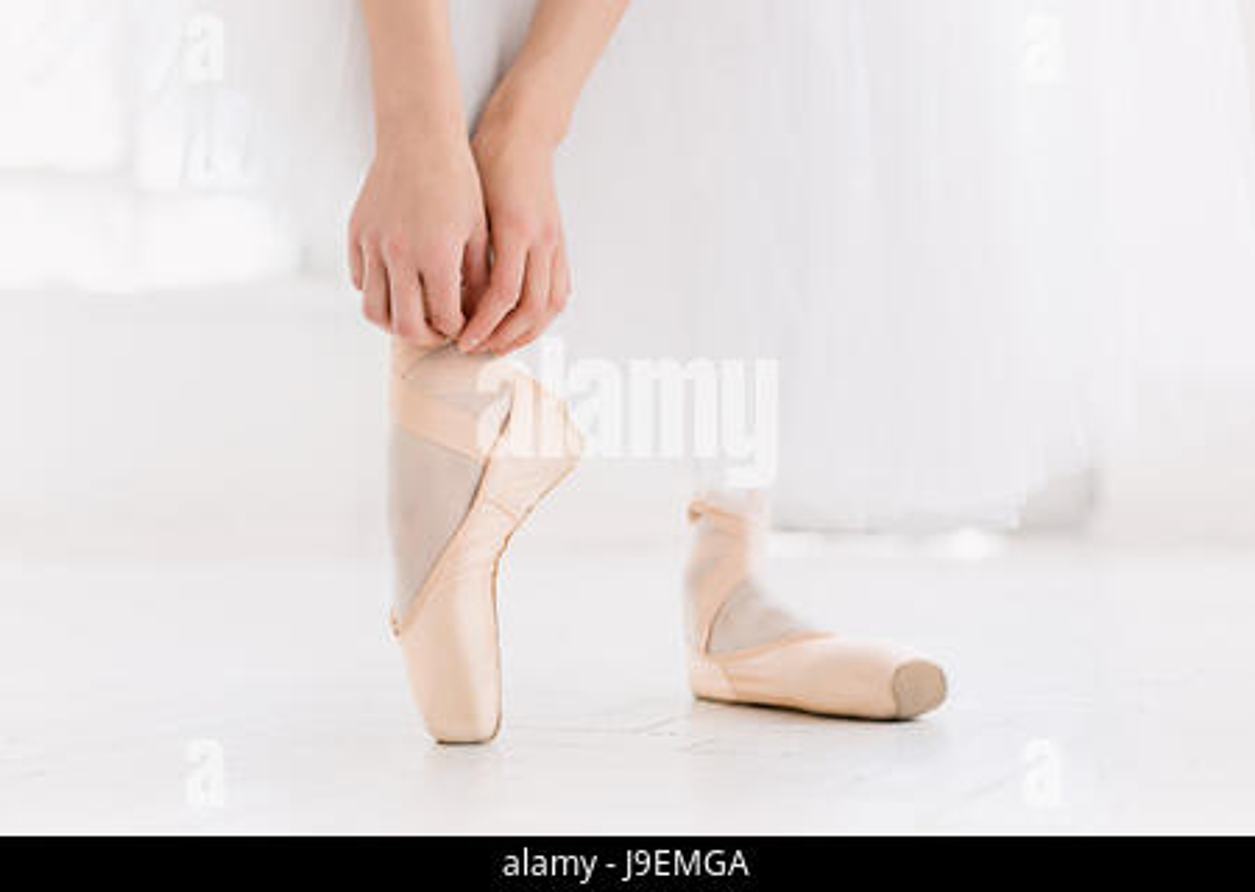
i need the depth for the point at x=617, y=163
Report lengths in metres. 1.67m
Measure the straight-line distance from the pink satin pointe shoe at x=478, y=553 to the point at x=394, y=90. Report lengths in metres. 0.27m
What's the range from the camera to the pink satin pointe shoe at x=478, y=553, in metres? 1.65m
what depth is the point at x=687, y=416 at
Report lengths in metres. 1.66m
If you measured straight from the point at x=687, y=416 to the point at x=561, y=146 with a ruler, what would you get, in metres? 0.18m
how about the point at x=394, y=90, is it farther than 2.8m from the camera no
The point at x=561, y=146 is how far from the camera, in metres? 1.67m
